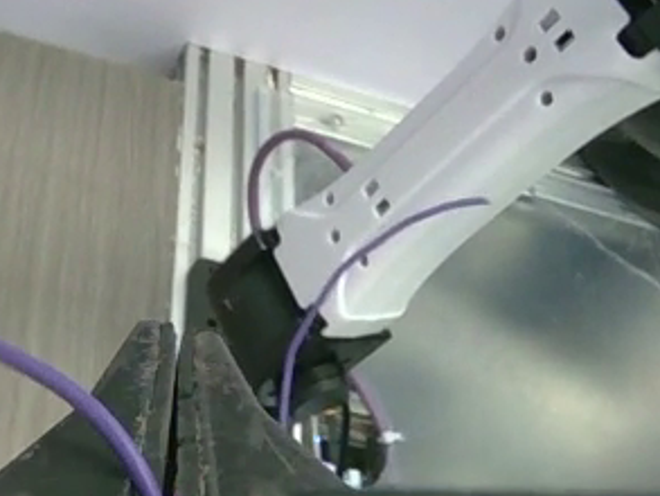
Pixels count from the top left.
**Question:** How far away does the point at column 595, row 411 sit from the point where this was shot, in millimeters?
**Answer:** About 740mm from the camera.

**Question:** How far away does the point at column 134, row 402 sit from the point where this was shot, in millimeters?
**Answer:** 104mm.

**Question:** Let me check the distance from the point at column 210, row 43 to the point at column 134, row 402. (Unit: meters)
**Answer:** It's about 0.693m.

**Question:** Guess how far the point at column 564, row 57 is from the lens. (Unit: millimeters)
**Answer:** The depth is 384mm.

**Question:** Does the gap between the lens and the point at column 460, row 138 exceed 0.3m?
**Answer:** yes

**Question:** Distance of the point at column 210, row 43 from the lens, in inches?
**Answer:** About 30.3in.

